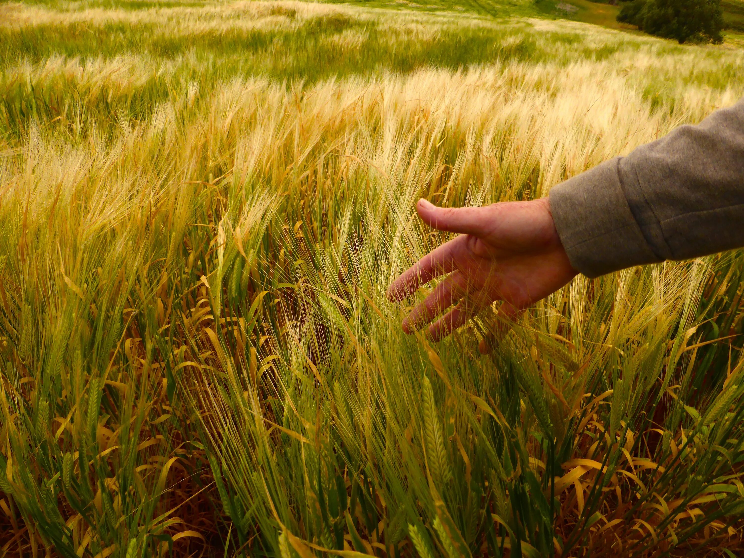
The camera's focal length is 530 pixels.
Question: Would a ruler show the sleeve cuff @ column 599, row 222 as wider than 6 inches?
Answer: no

Question: Depth reading at the sleeve cuff @ column 599, row 222? Spell it out.
Answer: twenty-one inches

